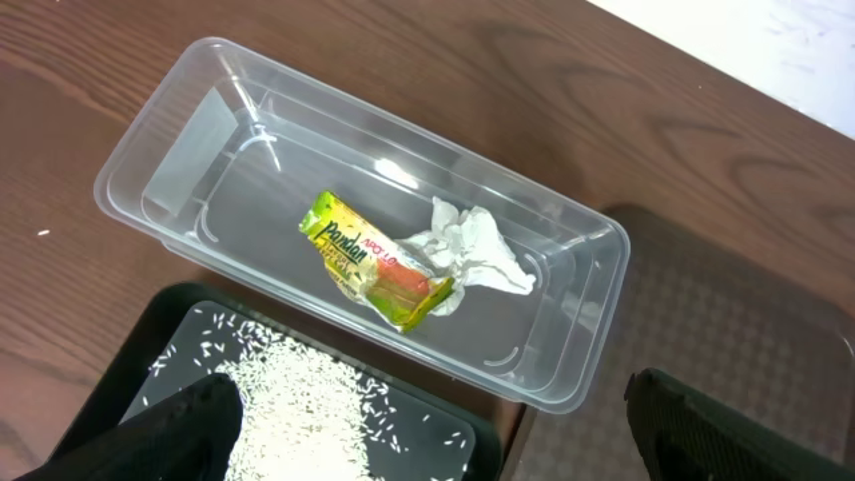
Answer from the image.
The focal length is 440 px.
Input: Calling sorted(objects, key=lambda o: o.y) on pixel coordinates with y pointing down, which is first, the wrapper or the rice?
1) the wrapper 2) the rice
Output: 1
Input: Looking at a see-through print of this image from the printed side, is the rice to the right or left of the tissue?
1) right 2) left
Output: 2
Input: Discarding the one that sits lower in the picture, which of the wrapper or the rice is kept?
1) the rice 2) the wrapper
Output: 2
Input: If the rice is pushed straight away from the tissue, which way does the rice slide in the image, left or right?
1) left 2) right
Output: 1
